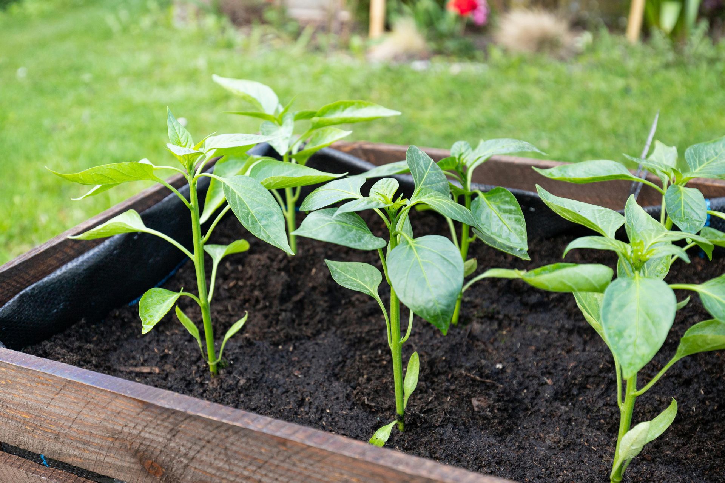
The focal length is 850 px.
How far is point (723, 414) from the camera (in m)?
0.80
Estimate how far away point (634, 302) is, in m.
0.59
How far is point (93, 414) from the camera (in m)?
0.68
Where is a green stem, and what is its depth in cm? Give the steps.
Position in the image: (201, 277)
Opposite edges: (190, 174), (215, 374)
Apparent size = √((215 - 190)² + (374 - 174)²) = 202 px
Physical size ≈ 18.7 cm
Depth = focal length × physical size / apparent size = 850 × 18.7 / 202 = 78.7 cm
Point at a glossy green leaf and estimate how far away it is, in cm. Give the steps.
Position in the image: (112, 174)
Opposite edges: (51, 172), (153, 169)
Apparent size = √((153 - 51)² + (172 - 169)²) = 102 px
Physical size ≈ 8.6 cm
Depth = focal length × physical size / apparent size = 850 × 8.6 / 102 = 71.7 cm
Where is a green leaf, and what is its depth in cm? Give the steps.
Position in the image: (560, 277)
Opposite edges: (479, 275), (611, 278)
Apparent size = √((611 - 479)² + (278 - 275)²) = 132 px
Physical size ≈ 9.3 cm
Depth = focal length × physical size / apparent size = 850 × 9.3 / 132 = 59.9 cm
